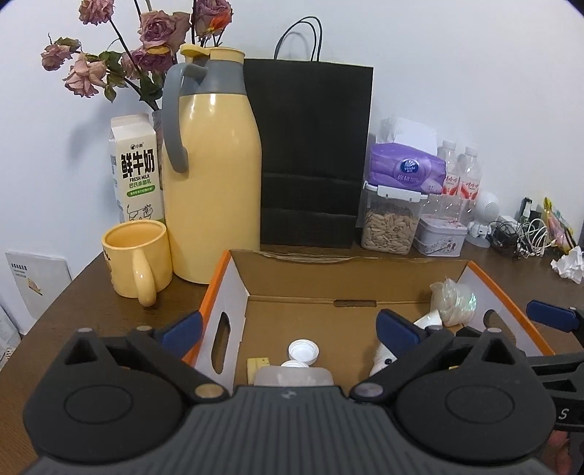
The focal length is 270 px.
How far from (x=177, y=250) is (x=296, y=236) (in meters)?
0.220

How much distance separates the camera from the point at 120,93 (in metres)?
0.465

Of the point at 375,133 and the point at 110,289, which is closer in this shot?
the point at 110,289

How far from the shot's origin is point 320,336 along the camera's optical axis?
29.2 centimetres

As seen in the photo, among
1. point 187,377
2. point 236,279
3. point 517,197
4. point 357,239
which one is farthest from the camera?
point 517,197

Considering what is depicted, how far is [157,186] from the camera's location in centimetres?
41.8

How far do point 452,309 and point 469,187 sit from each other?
382 millimetres

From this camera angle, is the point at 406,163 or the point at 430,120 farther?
the point at 430,120

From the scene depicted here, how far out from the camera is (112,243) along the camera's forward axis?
32.4 cm

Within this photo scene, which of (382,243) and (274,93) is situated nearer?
(274,93)

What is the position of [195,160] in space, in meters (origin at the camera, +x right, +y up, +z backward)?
(-0.109, 0.096, -0.290)

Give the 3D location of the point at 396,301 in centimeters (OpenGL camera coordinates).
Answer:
(14.7, -7.9, -34.9)

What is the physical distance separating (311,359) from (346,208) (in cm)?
29.3

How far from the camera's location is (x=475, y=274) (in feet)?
0.998

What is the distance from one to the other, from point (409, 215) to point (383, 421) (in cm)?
45.8

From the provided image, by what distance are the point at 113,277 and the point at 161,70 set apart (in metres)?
0.304

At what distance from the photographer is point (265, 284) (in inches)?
13.08

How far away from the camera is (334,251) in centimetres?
49.0

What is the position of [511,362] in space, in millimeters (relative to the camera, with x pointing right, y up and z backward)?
(74, -39, -62)

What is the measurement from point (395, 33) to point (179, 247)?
0.589m

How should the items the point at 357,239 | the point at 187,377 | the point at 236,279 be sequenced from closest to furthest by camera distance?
1. the point at 187,377
2. the point at 236,279
3. the point at 357,239

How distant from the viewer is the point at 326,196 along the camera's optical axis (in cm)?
46.4

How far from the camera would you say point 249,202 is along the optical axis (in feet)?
1.160
